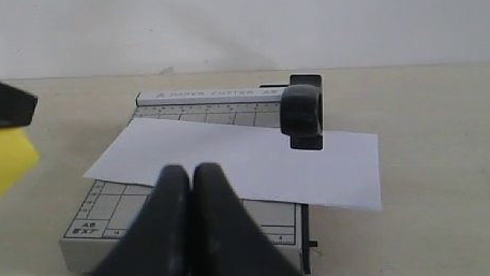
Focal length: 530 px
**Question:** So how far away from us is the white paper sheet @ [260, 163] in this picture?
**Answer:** Approx. 45 cm

